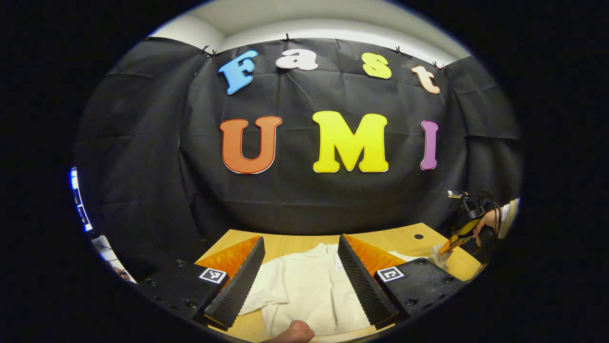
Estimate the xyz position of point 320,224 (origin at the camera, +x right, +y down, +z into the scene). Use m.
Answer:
(0.084, 0.263, 0.680)

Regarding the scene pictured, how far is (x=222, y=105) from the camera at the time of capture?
0.65 metres

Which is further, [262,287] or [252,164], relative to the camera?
[252,164]

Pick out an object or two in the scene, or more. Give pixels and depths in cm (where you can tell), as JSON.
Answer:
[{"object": "sweatshirt", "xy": [304, 290], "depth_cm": 31.1}, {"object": "cuff", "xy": [438, 255]}]

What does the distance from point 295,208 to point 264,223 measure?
0.18 meters

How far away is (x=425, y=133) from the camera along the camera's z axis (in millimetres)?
567

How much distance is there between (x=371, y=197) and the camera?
640mm

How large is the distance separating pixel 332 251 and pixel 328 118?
2.019 ft

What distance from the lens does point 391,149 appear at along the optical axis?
594mm

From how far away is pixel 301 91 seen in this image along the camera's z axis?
0.60 metres

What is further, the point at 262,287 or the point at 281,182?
the point at 281,182

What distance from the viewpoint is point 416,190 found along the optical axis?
0.62 metres

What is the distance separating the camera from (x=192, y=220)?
0.69m

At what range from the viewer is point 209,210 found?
72.3 cm

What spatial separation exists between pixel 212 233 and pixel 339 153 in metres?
0.88

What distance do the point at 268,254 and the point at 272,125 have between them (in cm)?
62.2

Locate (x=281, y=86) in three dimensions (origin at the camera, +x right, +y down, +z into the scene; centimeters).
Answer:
(-10.3, -48.3, 61.8)

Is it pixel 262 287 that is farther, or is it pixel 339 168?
pixel 339 168
